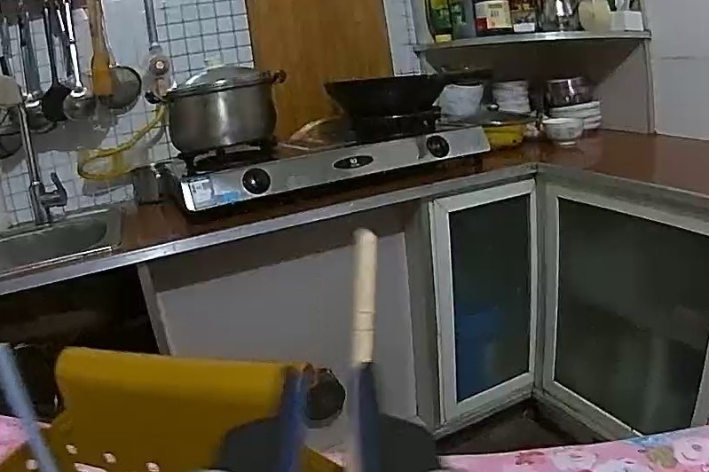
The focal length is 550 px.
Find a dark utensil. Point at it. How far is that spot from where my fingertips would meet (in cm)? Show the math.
Where the fingertips would meet: pixel (328, 387), depth ≈ 12.9 cm
Dark utensil: pixel (403, 92), depth ≈ 126.5 cm
Forward = object depth - fingertip depth = 126.5 - 12.9 = 113.6 cm
Right of the fingertips ≈ 18.8 cm
Down from the fingertips ≈ -38.1 cm
Straight-line distance = √(forward² + right² + down²) = √(113.6² + 18.8² + (-38.1)²) = 121.3 cm
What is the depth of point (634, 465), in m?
0.294
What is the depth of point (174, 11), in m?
1.386
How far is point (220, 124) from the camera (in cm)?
112.7
